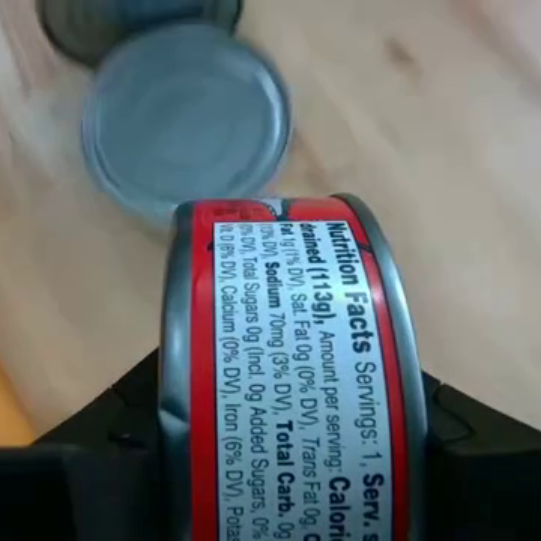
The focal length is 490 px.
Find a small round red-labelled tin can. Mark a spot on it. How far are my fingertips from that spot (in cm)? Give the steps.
Where the fingertips would meet: pixel (273, 353), depth: about 10.9 cm
Small round red-labelled tin can: pixel (289, 361), depth: about 6.4 cm
Ahead = object depth - fingertip depth = 6.4 - 10.9 = -4.5 cm
Right of the fingertips: about -0.2 cm
Down from the fingertips: about -0.7 cm
Distance = sqrt(ahead^2 + right^2 + down^2) = sqrt((-4.5)^2 + (-0.2)^2 + (-0.7)^2) = 4.6 cm
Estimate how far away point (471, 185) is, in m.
0.217
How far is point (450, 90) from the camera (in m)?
0.227
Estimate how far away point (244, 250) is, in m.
0.076
